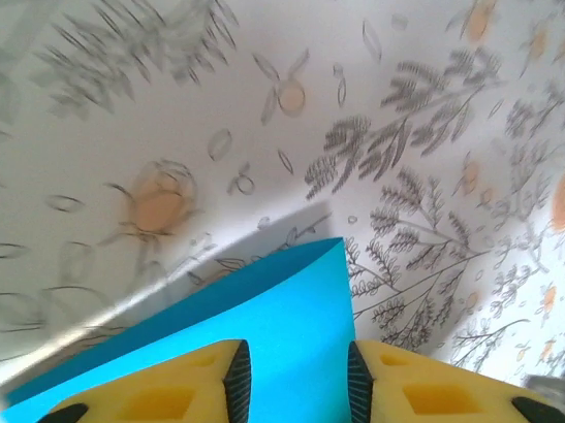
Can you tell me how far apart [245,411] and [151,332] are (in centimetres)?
3.5

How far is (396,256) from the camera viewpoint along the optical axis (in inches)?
6.28

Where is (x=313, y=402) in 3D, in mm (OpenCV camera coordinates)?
(12, 71, 149)

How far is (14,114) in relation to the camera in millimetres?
83

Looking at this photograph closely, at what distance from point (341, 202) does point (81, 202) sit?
7.9cm

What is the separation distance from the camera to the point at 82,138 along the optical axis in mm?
90

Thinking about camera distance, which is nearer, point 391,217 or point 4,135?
point 4,135

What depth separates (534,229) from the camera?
0.220m

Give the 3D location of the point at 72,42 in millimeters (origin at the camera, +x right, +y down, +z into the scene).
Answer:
(-44, -35, 85)

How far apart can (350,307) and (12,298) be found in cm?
10.2

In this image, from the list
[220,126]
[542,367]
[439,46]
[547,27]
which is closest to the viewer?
[220,126]

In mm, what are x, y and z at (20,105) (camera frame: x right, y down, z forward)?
(-54, -22, 83)

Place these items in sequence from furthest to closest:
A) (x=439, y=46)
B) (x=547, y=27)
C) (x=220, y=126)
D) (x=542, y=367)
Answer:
(x=542, y=367), (x=547, y=27), (x=439, y=46), (x=220, y=126)

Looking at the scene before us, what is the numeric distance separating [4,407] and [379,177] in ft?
0.412

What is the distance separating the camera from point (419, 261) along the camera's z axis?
0.169 m

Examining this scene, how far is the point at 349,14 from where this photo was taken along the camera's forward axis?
120 mm

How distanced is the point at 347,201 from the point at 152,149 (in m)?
0.068

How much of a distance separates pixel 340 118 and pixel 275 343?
75 mm

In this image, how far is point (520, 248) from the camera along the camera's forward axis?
8.47 inches

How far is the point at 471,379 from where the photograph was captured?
0.069 meters

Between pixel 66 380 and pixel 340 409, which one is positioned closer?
pixel 66 380

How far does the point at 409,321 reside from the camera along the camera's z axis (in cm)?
17.6

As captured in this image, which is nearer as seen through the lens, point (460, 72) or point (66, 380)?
point (66, 380)
